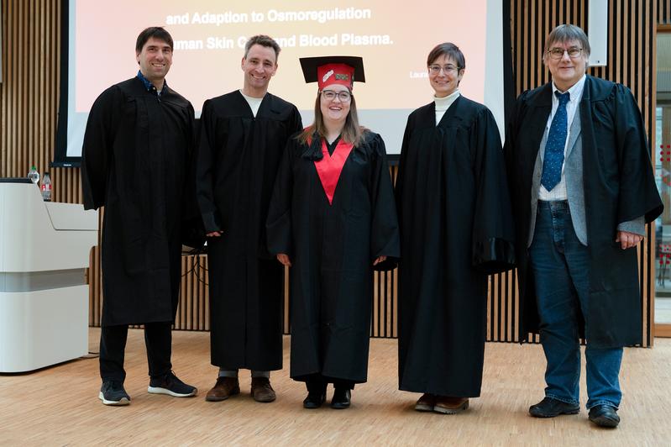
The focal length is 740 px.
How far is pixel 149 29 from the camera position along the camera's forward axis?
3.40 m

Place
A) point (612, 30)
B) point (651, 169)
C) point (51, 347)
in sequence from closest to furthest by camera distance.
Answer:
point (651, 169) < point (51, 347) < point (612, 30)

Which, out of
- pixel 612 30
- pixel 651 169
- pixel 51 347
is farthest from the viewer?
pixel 612 30

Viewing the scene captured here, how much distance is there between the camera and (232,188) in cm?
342

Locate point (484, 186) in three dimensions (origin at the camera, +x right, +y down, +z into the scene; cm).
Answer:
(63, -15, 311)

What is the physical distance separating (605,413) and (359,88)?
11.1ft

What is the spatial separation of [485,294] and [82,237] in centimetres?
263

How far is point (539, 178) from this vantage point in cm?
312

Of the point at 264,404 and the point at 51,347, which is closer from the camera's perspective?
the point at 264,404

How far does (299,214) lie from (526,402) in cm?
139

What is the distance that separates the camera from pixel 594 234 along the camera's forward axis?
296cm

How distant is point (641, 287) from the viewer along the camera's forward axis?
5.42m

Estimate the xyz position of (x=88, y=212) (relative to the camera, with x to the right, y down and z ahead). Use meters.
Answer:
(-1.59, -0.07, 4.74)

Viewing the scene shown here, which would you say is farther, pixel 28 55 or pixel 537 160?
pixel 28 55

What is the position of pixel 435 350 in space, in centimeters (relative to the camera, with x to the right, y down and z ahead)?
(43, 55, 316)

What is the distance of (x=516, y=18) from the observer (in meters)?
5.60

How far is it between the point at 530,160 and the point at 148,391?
6.92 feet

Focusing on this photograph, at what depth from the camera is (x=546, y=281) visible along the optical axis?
3.14m

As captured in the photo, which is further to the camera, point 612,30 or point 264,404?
point 612,30

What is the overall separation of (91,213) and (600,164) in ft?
10.5

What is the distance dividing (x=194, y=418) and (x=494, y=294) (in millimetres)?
3179

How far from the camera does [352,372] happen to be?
3.16 metres

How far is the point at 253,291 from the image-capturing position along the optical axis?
338cm
